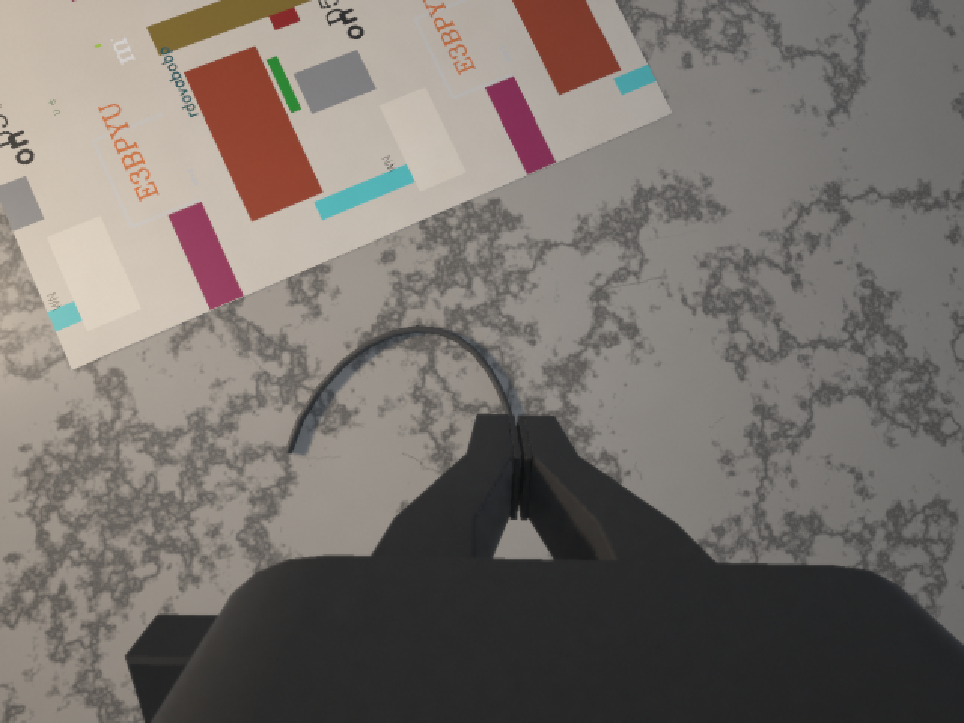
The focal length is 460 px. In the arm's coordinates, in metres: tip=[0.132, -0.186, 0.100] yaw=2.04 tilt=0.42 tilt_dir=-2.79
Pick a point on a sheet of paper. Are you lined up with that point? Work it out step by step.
Sheet of paper: at (276, 136)
Going straight down, the gripper lands at: (483, 422)
Error right in the picture ≈ -0.098 m
Error up in the picture ≈ 0.128 m
Picture right, in the arm's axes = (cos(yaw), sin(yaw)) = (cos(2.04), sin(2.04)) = (-0.452, 0.892)
Picture up, in the arm's axes = (-sin(yaw), cos(yaw)) = (-0.892, -0.452)
Move = error right × picture right + error up × picture up = -0.098 × (-0.452, 0.892) + 0.128 × (-0.892, -0.452) = (-0.070, -0.145) m
Goal = tip + move = (0.132, -0.186) + (-0.070, -0.145) = (0.062, -0.331) m
Length of the move = √((-0.070)² + (-0.145)²) = 0.161 m
Lined up (within 0.02 m)? 0.161 ≥ 0.02, so no
